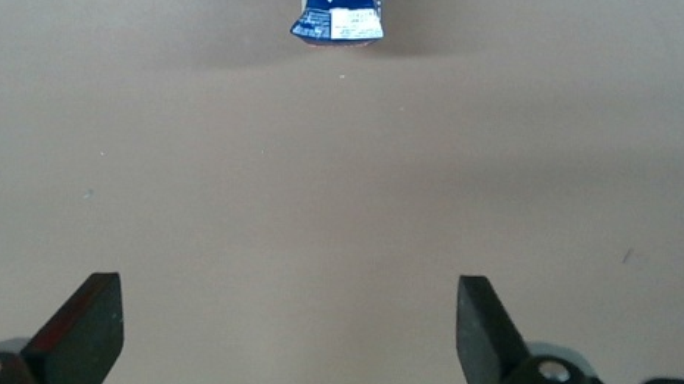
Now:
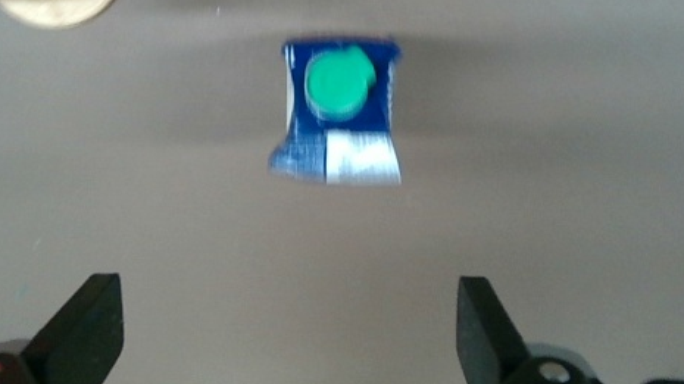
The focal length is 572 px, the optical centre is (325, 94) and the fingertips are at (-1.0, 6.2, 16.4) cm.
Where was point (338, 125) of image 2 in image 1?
[339, 2]
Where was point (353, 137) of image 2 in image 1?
[350, 12]
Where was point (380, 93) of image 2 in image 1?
out of view
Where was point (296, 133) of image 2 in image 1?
[309, 9]
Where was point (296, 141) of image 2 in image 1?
[309, 16]
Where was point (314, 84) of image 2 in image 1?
out of view
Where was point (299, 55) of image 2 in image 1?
out of view
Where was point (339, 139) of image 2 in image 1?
[340, 13]
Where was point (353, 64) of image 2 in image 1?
out of view
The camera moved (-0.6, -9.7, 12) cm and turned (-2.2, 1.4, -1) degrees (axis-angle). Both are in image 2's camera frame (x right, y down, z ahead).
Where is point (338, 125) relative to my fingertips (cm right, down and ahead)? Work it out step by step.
Match in image 1: (339, 2)
Lens distortion: small
Corrected for the turn = (339, 2) rotated by (2.2, -1.4, 1) degrees = (327, -21)
Disparity in y = -21 - 125 = -146 px
Pixels from centre = -21 - 94 = -115 px
Depth = (focal length * move down - pixels from centre * move ahead) / disparity = (572 * (-9.7) - (-115) * 12) / (-146) = (-5548.4 - (-1380)) / (-146) = -4168.4 / (-146) = 28.6 cm
Right of the camera = (x - centre x) * depth / focal length = (338 - 325) * 28.6 / 572 = 0.7 cm
Down from the camera = (y - centre y) * depth / focal length = (125 - 94) * 28.6 / 572 = 1.6 cm
From the fingertips = (right, down, depth) - fingertips = (0.7, 1.6, 28.6) - (-1.0, 6.2, 16.4) = (1.7, -4.6, 12.2) cm
Would the fingertips close on that exact spot? no
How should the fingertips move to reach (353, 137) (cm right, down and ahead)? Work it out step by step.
Match in image 1: (350, 12)
Lens distortion: small
Corrected for the turn = (350, 12) rotated by (2.2, -1.4, 1) degrees = (338, -10)
Disparity in y = -10 - 137 = -147 px
Pixels from centre = -10 - 94 = -104 px
Depth = (focal length * move down - pixels from centre * move ahead) / disparity = (572 * (-9.7) - (-104) * 12) / (-147) = (-5548.4 - (-1248)) / (-147) = -4300.4 / (-147) = 29.3 cm
Right of the camera = (x - centre x) * depth / focal length = (353 - 325) * 29.3 / 572 = 1.4 cm
Down from the camera = (y - centre y) * depth / focal length = (137 - 94) * 29.3 / 572 = 2.2 cm
From the fingertips = (right, down, depth) - fingertips = (1.4, 2.2, 29.3) - (-1.0, 6.2, 16.4) = (2.4, -4.0, 12.9) cm
Would the fingertips close on that exact spot? no
